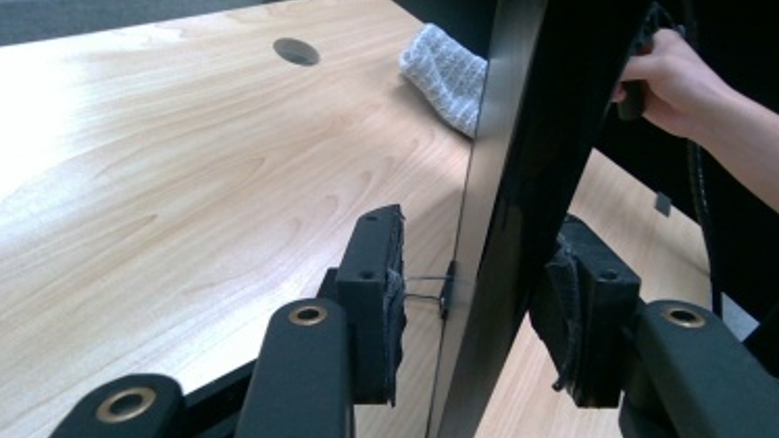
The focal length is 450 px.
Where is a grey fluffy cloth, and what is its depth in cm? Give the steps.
Pixel: (440, 65)
Edges: (432, 103), (468, 52)
Span in the image = √((468 − 432)² + (103 − 52)²) = 62 px
True span ≈ 6.6 cm
Distance from the camera = focal length × true span ÷ span in the image = 450 × 6.6 ÷ 62 = 47.9 cm
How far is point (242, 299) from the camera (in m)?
0.284
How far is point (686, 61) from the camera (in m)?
0.418
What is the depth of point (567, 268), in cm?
8.6
